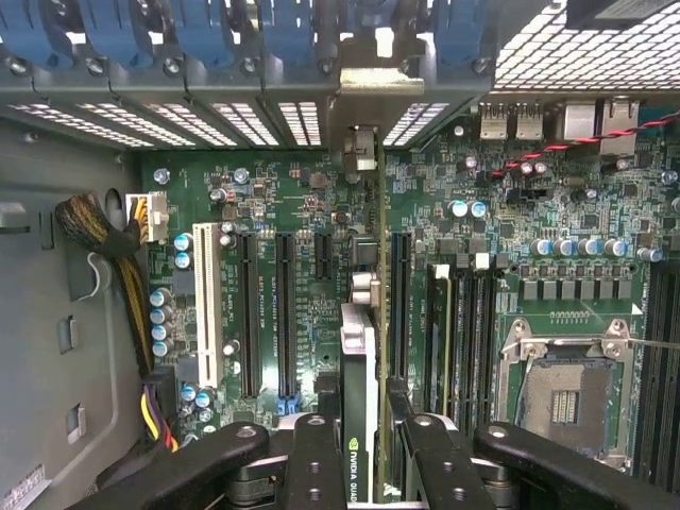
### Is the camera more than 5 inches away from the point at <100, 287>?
yes

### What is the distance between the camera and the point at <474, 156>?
21.7 centimeters

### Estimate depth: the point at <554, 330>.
23.2 centimeters

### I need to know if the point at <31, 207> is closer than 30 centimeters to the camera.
yes

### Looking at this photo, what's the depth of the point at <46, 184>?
15.5 centimeters

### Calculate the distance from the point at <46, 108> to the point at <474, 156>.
18.4 centimeters

